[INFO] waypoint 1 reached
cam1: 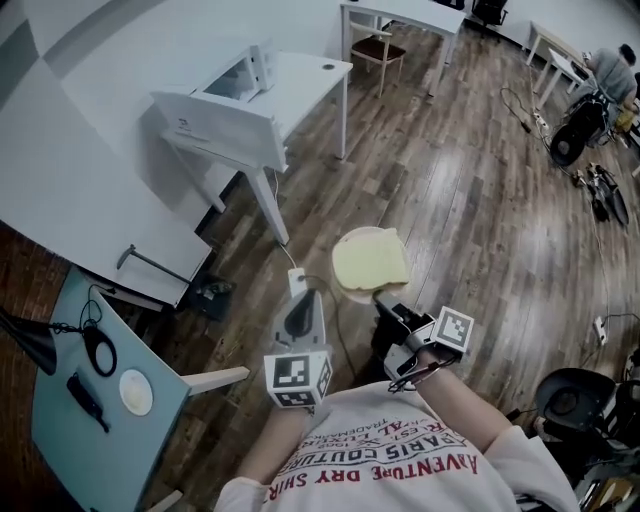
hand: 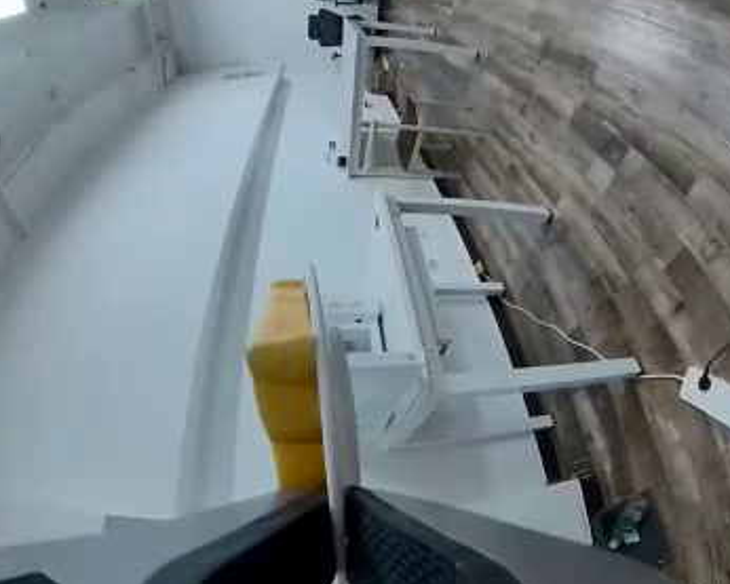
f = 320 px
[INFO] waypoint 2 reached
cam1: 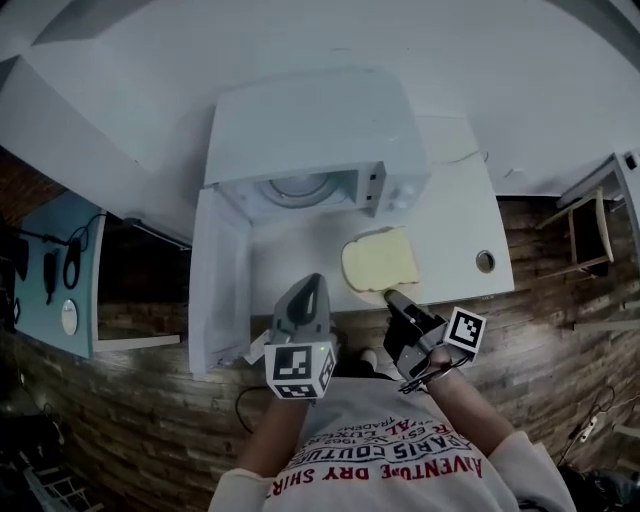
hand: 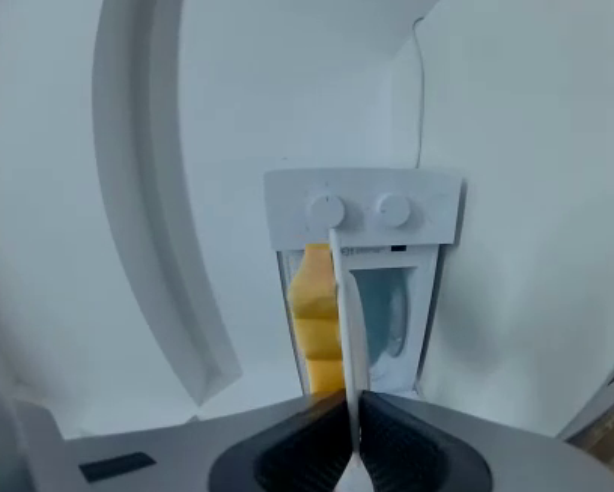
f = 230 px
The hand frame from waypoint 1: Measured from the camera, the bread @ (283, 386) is 0.1 metres away.
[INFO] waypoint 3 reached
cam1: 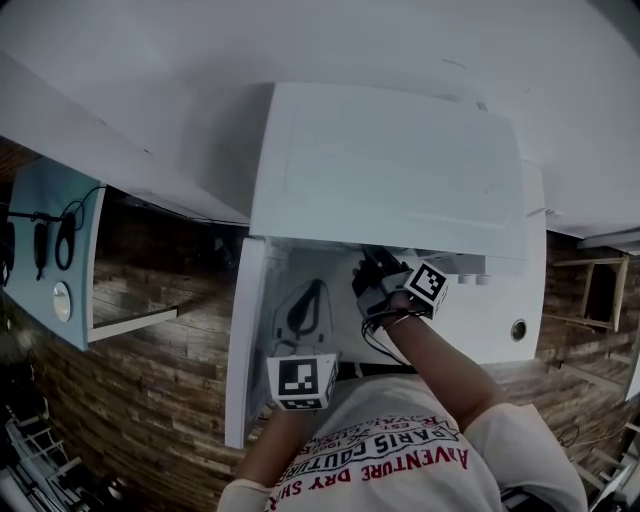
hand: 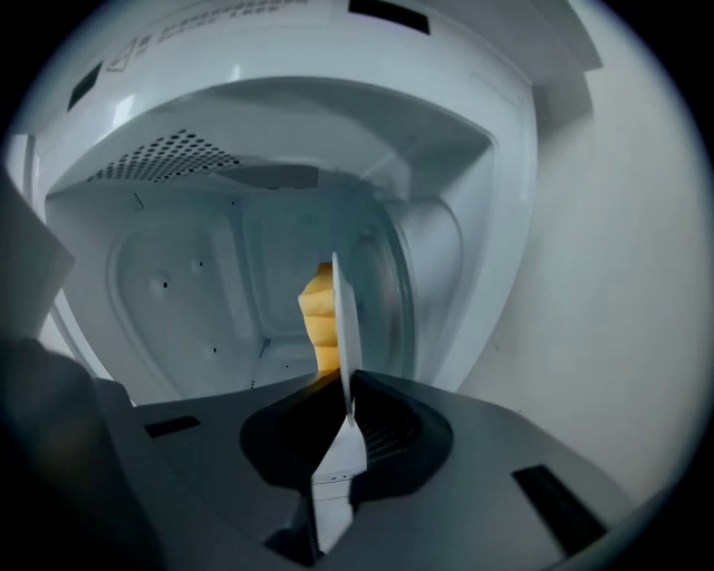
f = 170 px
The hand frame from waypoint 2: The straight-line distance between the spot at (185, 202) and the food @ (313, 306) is 0.7 metres.
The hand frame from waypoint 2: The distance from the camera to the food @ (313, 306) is 0.1 metres.
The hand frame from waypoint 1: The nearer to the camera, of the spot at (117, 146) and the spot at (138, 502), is the spot at (138, 502).
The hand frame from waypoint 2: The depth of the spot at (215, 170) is 0.6 metres.
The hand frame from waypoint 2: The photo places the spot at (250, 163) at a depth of 0.6 metres.
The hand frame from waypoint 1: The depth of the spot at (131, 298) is 1.3 metres.
